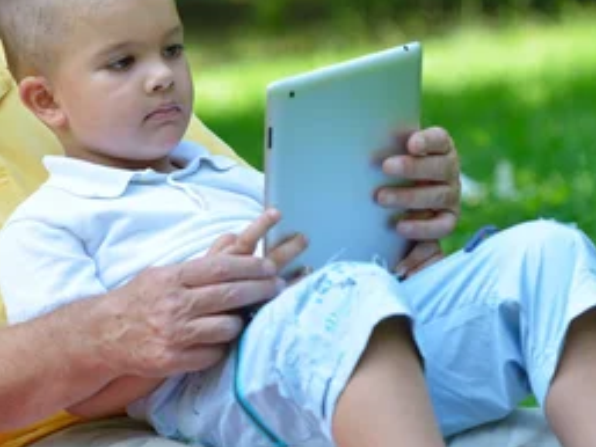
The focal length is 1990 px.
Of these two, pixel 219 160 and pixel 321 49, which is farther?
pixel 321 49

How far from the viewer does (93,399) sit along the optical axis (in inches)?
130

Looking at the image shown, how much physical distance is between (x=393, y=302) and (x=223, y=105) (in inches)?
279

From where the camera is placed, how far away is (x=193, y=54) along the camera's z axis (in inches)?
638

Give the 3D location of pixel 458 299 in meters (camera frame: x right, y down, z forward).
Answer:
(0.26, 0.12, 3.25)

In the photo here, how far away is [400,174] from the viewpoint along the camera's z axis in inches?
134

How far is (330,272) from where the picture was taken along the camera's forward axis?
3062 mm

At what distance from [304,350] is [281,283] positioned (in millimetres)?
186

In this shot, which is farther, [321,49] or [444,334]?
[321,49]

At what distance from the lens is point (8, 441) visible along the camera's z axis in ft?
11.2

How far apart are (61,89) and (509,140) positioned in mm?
4681

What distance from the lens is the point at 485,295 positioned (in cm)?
322

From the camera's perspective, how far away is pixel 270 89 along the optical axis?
3.01m

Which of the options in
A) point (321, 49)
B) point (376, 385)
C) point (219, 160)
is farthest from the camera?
point (321, 49)

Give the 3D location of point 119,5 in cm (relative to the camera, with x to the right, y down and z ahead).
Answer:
(-29, -36, 324)

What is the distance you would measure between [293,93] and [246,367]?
43 centimetres

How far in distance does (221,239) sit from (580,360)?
592mm

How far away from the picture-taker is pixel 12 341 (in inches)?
124

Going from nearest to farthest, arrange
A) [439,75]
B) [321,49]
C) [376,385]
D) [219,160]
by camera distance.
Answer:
[376,385] → [219,160] → [439,75] → [321,49]

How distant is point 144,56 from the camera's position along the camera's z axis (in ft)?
10.7

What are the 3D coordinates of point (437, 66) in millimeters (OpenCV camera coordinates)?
(765, -867, 10963)

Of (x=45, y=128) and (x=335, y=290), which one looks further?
(x=45, y=128)

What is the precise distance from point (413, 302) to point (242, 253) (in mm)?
373
